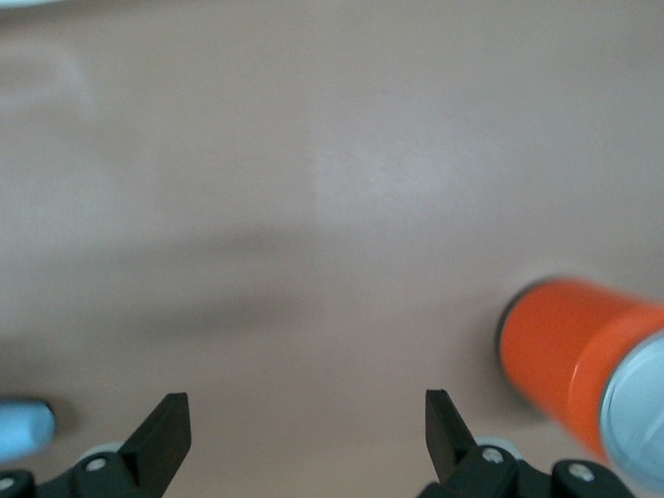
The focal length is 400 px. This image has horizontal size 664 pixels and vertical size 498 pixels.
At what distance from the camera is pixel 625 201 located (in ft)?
1.78

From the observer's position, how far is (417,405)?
0.58 m

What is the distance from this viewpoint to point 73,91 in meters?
0.51

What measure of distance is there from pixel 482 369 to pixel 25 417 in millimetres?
627

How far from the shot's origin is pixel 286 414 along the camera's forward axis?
0.57 metres

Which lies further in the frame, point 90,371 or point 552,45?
point 90,371

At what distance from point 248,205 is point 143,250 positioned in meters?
0.15

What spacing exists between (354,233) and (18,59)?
476mm

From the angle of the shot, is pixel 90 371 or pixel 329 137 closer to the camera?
pixel 329 137

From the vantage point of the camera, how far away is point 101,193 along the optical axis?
1.717 feet

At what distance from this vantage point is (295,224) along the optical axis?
0.54 meters

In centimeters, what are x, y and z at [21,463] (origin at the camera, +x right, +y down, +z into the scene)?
(-44.8, 30.4, 57.1)

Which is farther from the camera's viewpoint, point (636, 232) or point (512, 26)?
point (636, 232)

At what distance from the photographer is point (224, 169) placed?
523 mm

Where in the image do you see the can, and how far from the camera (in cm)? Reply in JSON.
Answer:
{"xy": [565, 358], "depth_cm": 41.9}

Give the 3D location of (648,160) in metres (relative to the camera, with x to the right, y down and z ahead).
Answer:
(0.424, -0.122, 0.536)

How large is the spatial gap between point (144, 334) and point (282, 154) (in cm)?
31.1

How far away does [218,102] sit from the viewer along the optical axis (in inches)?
20.15
